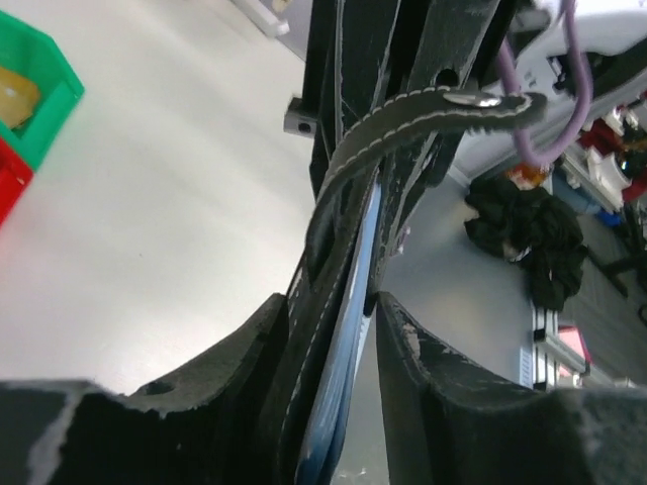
Query: Guess how far the spot at (47, 206) is from the lens. Use cm. No need to be exact.
Result: Somewhere near 44 centimeters.
Query: Could you estimate how far the green bin located at (52, 95) is from the camera? Use cm. No need to be exact.
Result: 45 centimeters.
Query: Is it more than 2 centimeters from the camera to the spot at (145, 452)? (Y/N)
Result: Y
